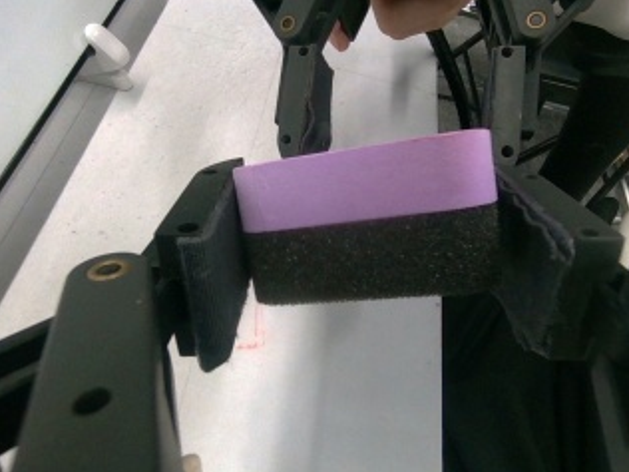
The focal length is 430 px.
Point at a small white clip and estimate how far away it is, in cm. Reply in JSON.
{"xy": [102, 70], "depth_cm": 22.7}
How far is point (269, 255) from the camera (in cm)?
9.7
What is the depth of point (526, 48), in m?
0.124
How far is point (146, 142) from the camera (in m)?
0.227
